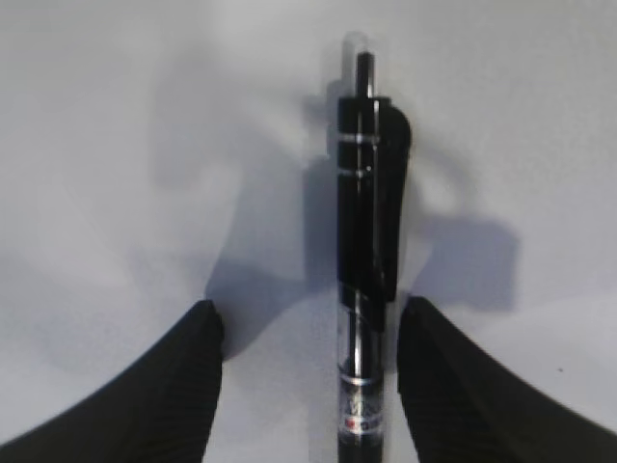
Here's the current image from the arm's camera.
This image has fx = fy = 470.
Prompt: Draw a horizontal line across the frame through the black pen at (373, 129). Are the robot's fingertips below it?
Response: yes

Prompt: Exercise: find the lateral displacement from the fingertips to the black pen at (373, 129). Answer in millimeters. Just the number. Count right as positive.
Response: 14

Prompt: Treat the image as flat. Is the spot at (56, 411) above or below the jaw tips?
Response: below

